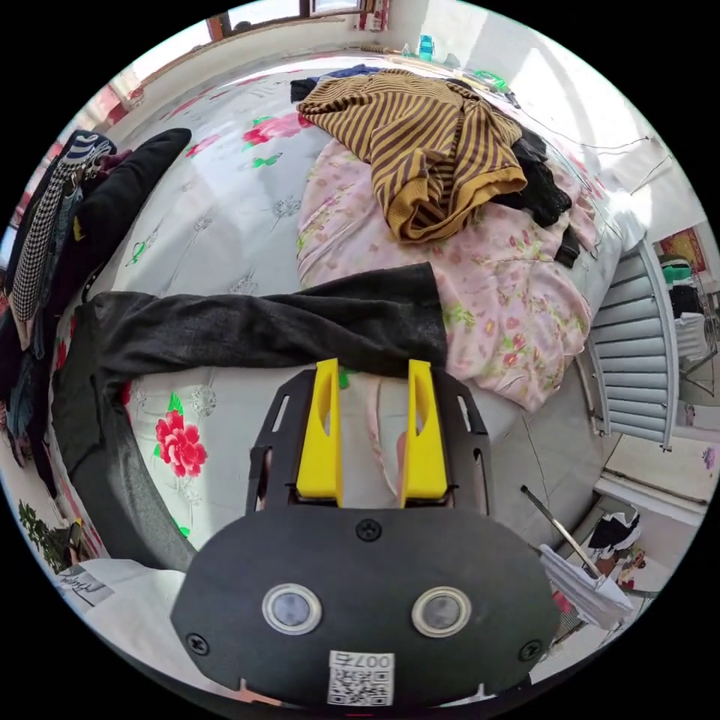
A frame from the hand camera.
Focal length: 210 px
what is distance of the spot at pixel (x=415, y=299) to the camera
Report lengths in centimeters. That's 18.6 cm.
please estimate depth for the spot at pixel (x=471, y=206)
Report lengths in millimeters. I'd estimate 164 mm.
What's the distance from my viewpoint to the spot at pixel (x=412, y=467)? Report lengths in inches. It's 2.5 in away.
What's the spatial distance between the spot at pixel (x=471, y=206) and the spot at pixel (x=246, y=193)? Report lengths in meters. They're about 0.286 m apart.
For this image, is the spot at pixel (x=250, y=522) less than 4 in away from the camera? Yes
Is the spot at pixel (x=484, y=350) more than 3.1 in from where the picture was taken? Yes
